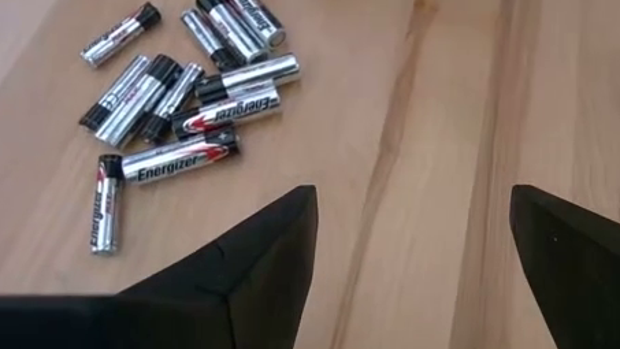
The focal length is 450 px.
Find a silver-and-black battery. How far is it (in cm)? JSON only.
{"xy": [118, 127], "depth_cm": 20.0}
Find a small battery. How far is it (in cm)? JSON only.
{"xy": [110, 173], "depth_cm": 19.5}
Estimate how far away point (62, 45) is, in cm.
22.7
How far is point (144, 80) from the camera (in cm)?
20.9
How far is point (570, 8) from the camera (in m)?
0.261
